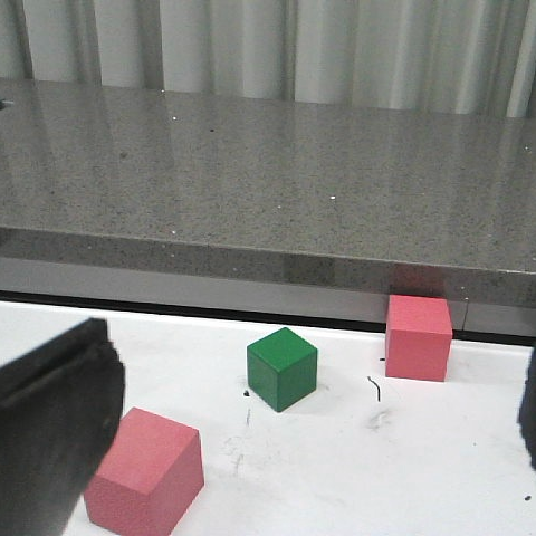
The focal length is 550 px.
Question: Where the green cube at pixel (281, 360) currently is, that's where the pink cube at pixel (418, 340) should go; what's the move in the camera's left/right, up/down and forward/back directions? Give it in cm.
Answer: 12.7 to the left, 1.2 down, 3.4 back

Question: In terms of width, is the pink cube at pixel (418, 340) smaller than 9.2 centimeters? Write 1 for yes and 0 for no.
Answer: 1

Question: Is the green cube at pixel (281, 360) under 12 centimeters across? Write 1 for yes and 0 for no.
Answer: 1

